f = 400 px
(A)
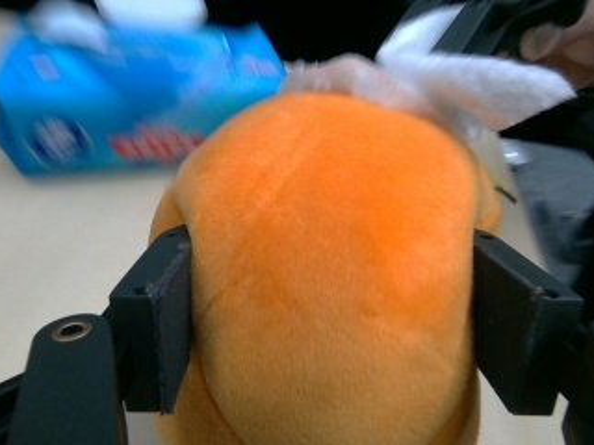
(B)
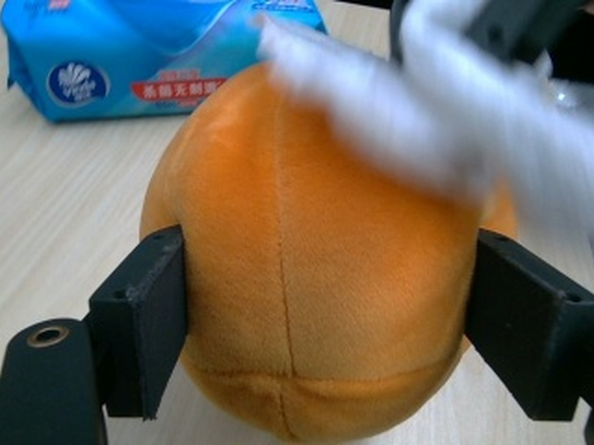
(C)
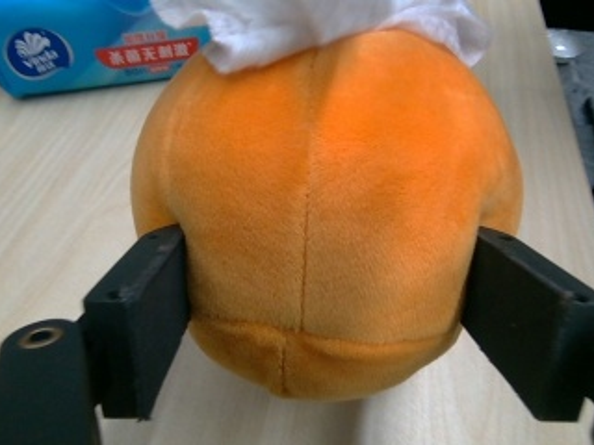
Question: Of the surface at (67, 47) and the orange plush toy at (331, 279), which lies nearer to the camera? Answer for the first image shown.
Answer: The orange plush toy at (331, 279)

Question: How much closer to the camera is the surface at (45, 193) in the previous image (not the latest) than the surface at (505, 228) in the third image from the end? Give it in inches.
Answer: 2.2 in

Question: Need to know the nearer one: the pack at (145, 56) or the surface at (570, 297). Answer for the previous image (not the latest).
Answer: The surface at (570, 297)

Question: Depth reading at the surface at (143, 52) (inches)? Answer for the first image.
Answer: 10.5 in

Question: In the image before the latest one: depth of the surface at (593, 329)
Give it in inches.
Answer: 2.6 in

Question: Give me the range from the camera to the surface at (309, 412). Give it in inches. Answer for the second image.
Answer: 3.0 in

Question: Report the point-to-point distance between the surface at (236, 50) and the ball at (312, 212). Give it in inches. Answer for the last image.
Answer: 1.4 in

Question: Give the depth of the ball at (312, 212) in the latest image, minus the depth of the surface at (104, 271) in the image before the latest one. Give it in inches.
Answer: -5.1 in

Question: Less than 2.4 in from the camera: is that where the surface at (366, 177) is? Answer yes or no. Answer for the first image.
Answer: No

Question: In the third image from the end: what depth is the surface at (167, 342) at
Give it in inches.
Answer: 2.8 in

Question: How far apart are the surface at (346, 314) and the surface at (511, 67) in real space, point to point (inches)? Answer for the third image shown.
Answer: 11.2 in

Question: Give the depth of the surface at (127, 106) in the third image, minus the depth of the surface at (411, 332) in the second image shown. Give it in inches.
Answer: 6.9 in

